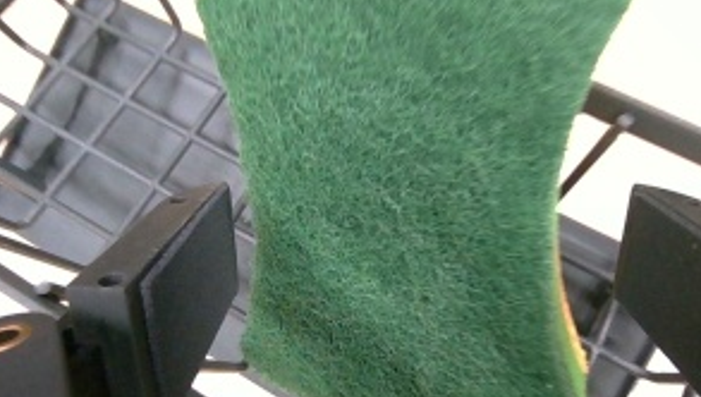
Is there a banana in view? No, there's no banana.
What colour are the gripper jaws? Black or dark grey.
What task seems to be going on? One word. Grasping
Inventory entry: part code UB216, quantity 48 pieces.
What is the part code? The part code is UB216.
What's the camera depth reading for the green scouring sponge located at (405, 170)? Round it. approx. 0.09 meters
